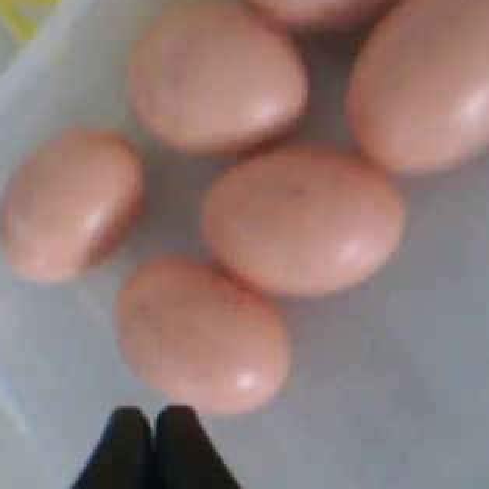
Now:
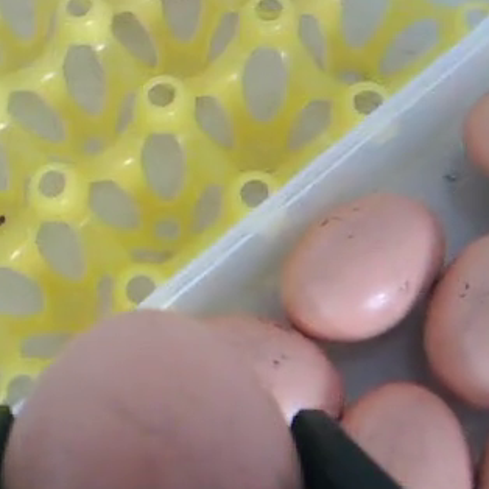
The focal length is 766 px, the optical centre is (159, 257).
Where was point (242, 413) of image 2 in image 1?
moved
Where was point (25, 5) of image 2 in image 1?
out of view
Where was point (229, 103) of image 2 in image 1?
out of view
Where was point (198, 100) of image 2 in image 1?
out of view
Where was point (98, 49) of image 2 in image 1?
out of view
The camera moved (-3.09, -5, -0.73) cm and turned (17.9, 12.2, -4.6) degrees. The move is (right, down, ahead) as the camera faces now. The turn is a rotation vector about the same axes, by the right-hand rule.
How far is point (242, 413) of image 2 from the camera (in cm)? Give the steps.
Same point in image 1: it moved, so can't triangulate
Estimated depth ≈ 9.7 cm
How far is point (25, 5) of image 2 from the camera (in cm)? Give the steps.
Same point in image 1: out of view, so can't triangulate
Estimated depth ≈ 30.5 cm
